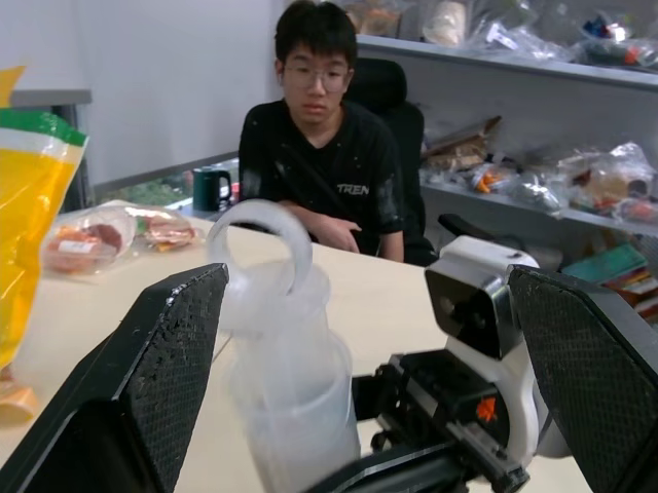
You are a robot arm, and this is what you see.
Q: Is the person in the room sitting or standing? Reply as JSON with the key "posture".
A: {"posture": "sitting"}
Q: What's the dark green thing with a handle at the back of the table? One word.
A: Mug
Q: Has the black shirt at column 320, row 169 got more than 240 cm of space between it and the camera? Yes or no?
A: no
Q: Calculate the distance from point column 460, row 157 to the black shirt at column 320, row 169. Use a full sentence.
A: The distance separating point column 460, row 157 and the black shirt at column 320, row 169 is roughly 73.3 cm.
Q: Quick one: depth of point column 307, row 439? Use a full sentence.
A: The photo places point column 307, row 439 at a depth of 15.0 cm.
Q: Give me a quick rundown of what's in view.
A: Two black gripper fingers frame a light tabletop with a translucent white container with a ring-shaped top and a black and white robot arm with a camera-like head. A yellow and green bag and some clear plastic packages are on the left, and a person in glasses is across the table. Grey shelves behind hold lots of bagged items.
